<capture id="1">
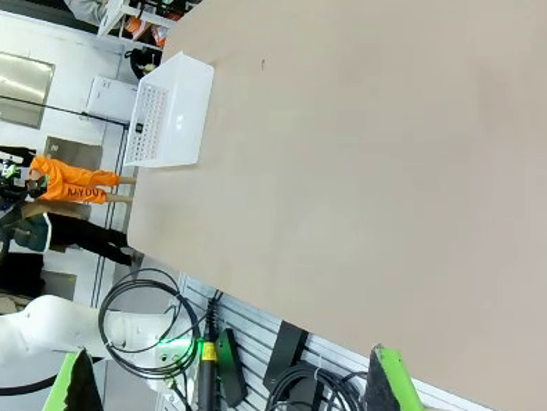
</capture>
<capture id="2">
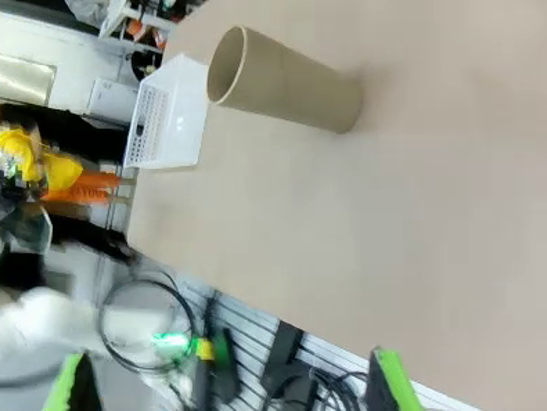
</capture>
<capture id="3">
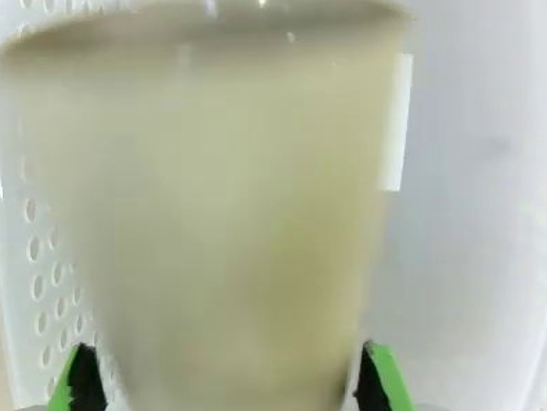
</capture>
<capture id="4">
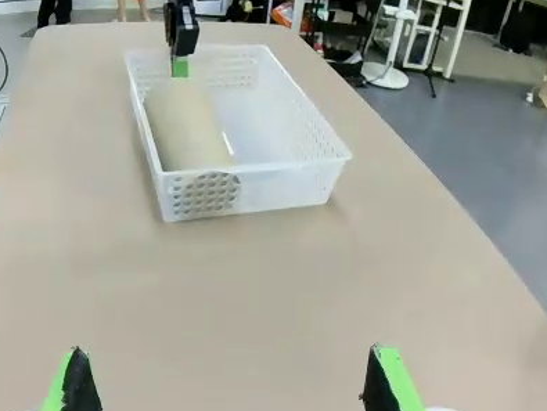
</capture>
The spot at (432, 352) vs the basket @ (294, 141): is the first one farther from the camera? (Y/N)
N
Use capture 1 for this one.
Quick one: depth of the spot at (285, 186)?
about 0.6m
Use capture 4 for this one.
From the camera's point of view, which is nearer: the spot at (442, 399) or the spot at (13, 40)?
the spot at (442, 399)
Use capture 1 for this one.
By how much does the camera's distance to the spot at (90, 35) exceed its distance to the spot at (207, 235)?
about 3.2m
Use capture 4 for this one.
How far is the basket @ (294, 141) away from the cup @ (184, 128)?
about 0.2m
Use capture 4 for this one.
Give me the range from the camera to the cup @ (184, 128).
about 0.5m
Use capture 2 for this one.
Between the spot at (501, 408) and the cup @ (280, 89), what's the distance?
about 0.3m
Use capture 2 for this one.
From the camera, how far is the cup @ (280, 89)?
about 0.5m
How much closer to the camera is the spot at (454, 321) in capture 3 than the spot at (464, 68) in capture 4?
3.8m
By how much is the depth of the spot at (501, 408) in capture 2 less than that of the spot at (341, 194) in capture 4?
0.3m
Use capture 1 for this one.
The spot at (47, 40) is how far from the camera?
about 3.9m
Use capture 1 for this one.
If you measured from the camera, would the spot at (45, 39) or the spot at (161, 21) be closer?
the spot at (161, 21)
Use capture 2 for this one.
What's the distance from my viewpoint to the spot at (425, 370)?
about 0.4m
